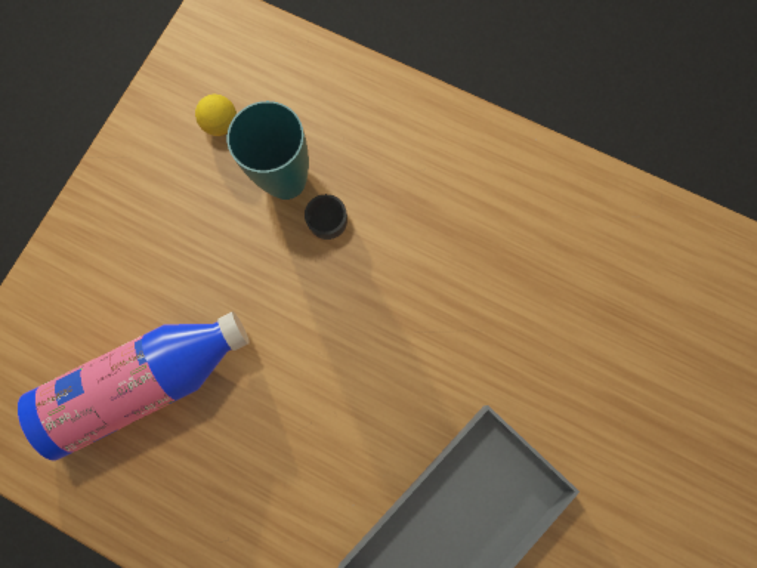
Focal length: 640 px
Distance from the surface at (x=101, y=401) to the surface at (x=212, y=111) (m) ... 0.263
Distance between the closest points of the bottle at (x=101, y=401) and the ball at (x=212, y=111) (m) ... 0.168
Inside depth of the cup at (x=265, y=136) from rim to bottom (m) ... 0.093
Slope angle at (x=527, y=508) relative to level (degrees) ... 0
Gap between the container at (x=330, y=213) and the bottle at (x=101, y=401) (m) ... 0.097
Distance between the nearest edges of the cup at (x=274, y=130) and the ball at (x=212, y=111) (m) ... 0.043
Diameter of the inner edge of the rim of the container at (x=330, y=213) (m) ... 0.032
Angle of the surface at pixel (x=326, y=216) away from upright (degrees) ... 90
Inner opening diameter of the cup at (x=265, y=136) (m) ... 0.057
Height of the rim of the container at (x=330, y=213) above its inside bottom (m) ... 0.016
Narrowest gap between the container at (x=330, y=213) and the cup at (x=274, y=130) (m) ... 0.013
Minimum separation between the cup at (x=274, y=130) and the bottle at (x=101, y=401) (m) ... 0.106
